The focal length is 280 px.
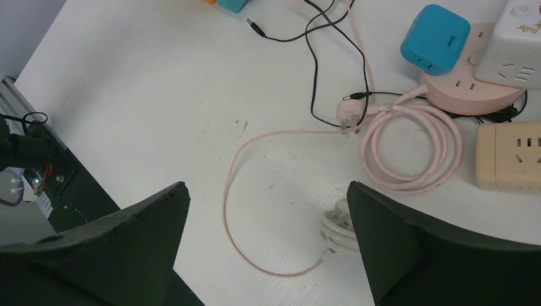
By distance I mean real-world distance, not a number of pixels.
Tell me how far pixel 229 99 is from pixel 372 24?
0.228 meters

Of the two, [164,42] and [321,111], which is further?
[164,42]

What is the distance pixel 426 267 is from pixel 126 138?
1.692 ft

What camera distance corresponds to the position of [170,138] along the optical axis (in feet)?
1.486

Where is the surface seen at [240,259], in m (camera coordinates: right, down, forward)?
(-0.041, 0.140, 0.368)

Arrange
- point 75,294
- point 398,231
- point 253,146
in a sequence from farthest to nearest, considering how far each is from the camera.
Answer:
point 253,146
point 398,231
point 75,294

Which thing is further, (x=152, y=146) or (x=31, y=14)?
(x=31, y=14)

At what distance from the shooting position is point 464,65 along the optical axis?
10.98 inches

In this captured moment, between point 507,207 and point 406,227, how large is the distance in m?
0.277

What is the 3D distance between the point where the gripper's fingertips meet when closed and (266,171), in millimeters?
231

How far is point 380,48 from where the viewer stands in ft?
1.169

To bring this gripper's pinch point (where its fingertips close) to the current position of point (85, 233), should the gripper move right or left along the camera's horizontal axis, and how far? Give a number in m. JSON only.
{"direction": "left", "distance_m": 0.053}

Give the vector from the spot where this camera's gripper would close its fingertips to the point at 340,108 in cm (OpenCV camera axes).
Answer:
(8.4, -7.4, 17.8)

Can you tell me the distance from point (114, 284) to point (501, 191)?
34.8cm

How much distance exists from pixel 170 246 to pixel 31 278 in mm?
71

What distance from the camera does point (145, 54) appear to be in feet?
1.689

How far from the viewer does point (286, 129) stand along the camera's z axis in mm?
382

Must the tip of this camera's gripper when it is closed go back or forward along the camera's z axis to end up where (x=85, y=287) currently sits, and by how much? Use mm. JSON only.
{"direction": "back", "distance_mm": 82}

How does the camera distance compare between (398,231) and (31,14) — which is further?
(31,14)

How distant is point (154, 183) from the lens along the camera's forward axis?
446 mm

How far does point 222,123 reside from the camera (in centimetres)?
42.2

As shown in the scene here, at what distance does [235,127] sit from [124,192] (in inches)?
9.04

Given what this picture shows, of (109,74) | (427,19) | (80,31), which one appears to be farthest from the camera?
(80,31)

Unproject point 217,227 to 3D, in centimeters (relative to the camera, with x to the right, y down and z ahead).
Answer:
(-7.5, 10.2, 39.0)

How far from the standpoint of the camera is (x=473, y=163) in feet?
0.967

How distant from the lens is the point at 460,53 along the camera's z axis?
0.281 meters

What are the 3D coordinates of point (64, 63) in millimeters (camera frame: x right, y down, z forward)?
(-460, -205, 606)
